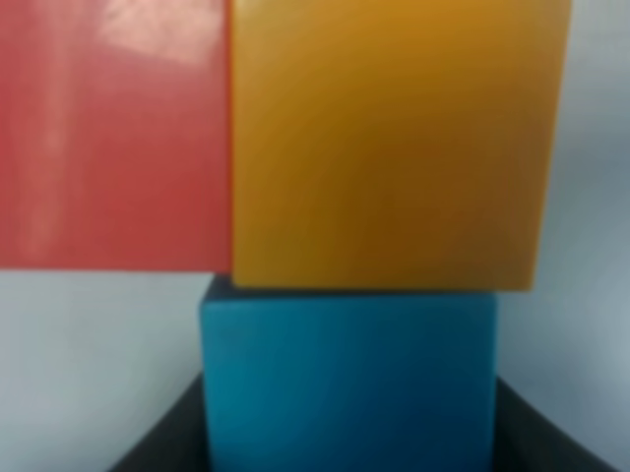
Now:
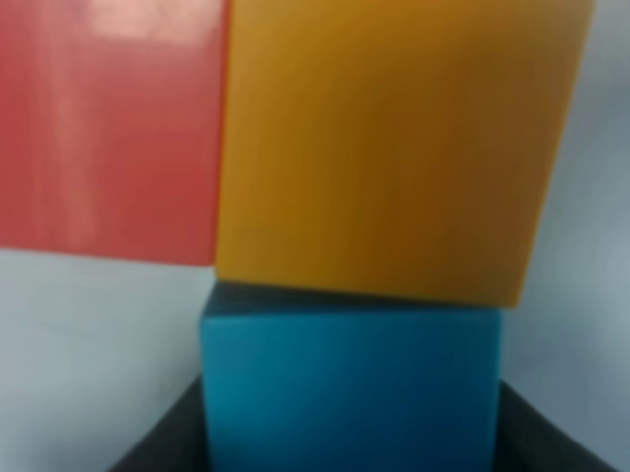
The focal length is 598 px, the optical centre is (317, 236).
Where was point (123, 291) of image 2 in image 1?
[160, 323]
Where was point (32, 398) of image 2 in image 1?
[46, 412]
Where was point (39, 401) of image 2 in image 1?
[52, 416]
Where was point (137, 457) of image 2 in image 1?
on the gripper
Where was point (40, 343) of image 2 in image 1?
[67, 360]
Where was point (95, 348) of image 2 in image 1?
[120, 373]
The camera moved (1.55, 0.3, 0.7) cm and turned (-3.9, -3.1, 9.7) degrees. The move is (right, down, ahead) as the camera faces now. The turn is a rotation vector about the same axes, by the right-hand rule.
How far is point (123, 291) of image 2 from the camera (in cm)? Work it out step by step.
Same point in image 1: (160, 323)
Lens distortion: small
Without the rotation = (160, 323) rotated by (3.9, 3.1, -9.7) degrees = (208, 303)
Disparity in x = 208 − 123 = 85 px
Pixels from centre = 208 − 317 = -109 px
Depth = (focal length × move right − pixels from centre × move ahead) ÷ disparity = (598 × 1.55 − (-109) × 0.7) ÷ 85 = (926.9 − (-76.3)) ÷ 85 = 1003.2 ÷ 85 = 11.8 cm
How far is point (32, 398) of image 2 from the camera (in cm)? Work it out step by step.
Same point in image 1: (46, 412)
Lens distortion: small
Without the rotation = (46, 412) rotated by (3.9, 3.1, -9.7) degrees = (117, 404)
Disparity in x = 117 − 32 = 85 px
Pixels from centre = 117 − 317 = -200 px
Depth = (focal length × move right − pixels from centre × move ahead) ÷ disparity = (598 × 1.55 − (-200) × 0.7) ÷ 85 = (926.9 − (-140)) ÷ 85 = 1066.9 ÷ 85 = 12.6 cm
